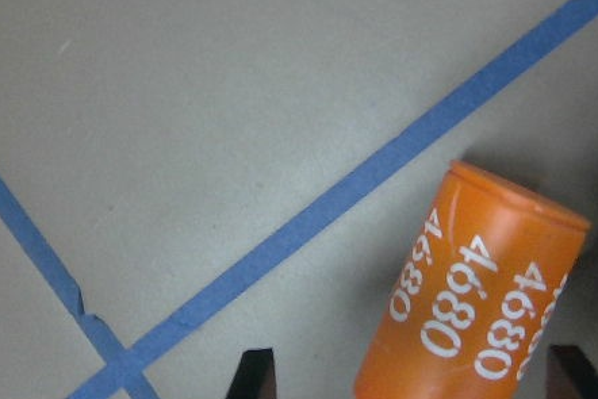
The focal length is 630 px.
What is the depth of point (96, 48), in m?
0.236
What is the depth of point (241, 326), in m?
0.233
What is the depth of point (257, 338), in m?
0.232
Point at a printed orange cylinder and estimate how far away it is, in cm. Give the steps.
Position in the image: (495, 250)
Opposite edges: (395, 287), (531, 350)
Size in pixels = √((531 − 395)² + (350 − 287)²) = 150 px
Real size ≈ 4.3 cm
Depth = focal length × real size ÷ size in pixels = 630 × 4.3 ÷ 150 = 18.1 cm
